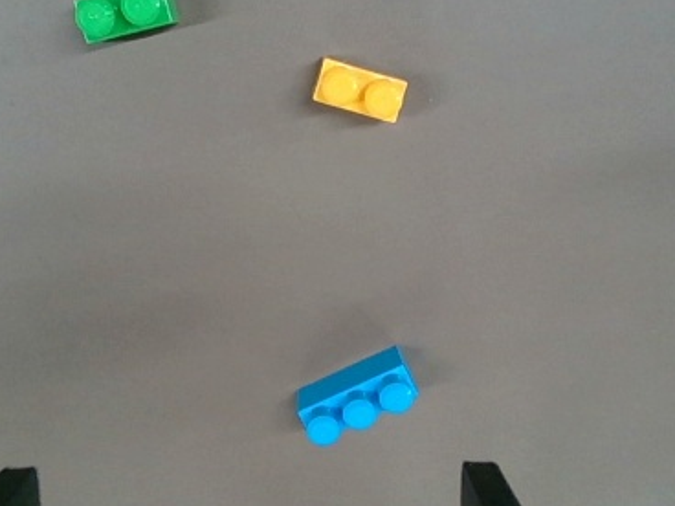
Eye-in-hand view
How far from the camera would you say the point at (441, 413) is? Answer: 63.1 cm
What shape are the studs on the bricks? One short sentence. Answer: The studs are round.
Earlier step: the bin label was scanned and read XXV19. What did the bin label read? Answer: It read XXV19.
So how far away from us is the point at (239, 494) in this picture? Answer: 64.2 cm
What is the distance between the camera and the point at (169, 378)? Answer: 60.1 cm
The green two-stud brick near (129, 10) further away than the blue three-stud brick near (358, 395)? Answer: Nope
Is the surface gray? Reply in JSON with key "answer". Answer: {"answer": "yes"}
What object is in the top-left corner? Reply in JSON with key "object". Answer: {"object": "green toy brick"}
